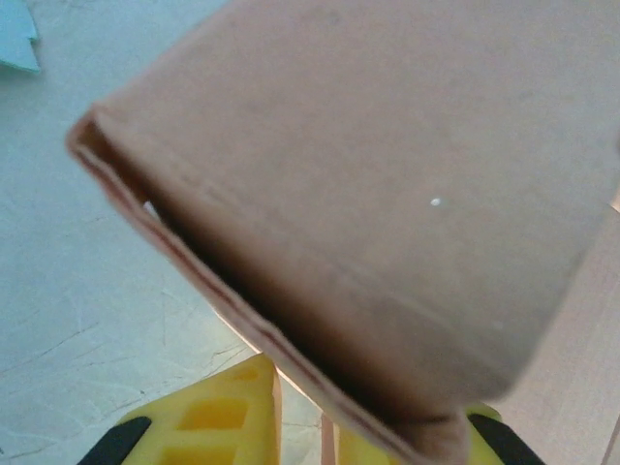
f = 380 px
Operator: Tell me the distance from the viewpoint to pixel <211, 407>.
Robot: around 7.1 cm
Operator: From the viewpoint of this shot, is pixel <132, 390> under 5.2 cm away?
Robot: nope
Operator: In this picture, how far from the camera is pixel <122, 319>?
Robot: around 11.8 cm
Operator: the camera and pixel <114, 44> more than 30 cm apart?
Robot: nope
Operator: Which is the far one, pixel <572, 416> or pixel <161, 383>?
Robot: pixel <572, 416>
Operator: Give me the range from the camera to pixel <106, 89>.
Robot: around 14.0 cm
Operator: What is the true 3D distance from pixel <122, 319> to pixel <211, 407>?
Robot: around 6.2 cm
